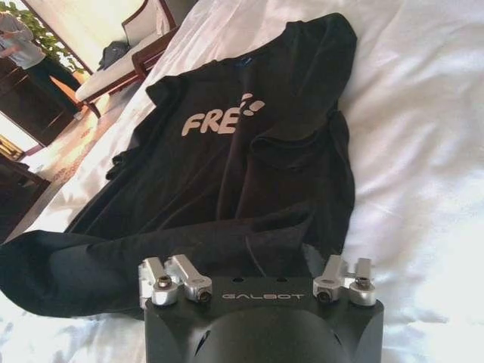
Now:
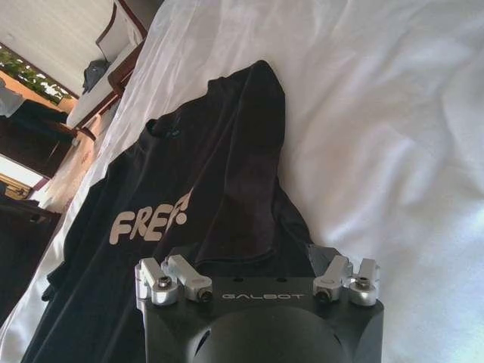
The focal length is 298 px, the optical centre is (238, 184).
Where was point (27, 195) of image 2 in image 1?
[18, 158]
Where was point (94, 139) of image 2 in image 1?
[99, 116]
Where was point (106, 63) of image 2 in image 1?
[127, 46]
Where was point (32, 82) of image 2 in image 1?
[49, 49]
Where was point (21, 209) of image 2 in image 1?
[12, 170]
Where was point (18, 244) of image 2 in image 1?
[0, 203]
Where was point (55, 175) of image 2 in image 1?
[51, 144]
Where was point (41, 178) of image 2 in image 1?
[36, 144]
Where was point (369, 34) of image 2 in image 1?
[411, 42]
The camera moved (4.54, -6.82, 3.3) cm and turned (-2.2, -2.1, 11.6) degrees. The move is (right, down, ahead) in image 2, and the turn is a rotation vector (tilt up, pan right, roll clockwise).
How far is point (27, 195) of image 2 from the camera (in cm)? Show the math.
In image 1: (18, 158)
Lens distortion: small
Without the rotation = (18, 158) rotated by (2.2, 2.1, -11.6) degrees = (32, 190)
Parallax in x = 32 - 27 = 5 px, too small to triangulate
Depth ≈ 429.3 cm
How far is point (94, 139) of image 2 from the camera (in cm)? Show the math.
In image 1: (99, 116)
Lens distortion: small
Without the rotation = (99, 116) rotated by (2.2, 2.1, -11.6) degrees = (99, 133)
Parallax in y = 133 - 139 = -6 px, too small to triangulate
Depth ≈ 368.6 cm
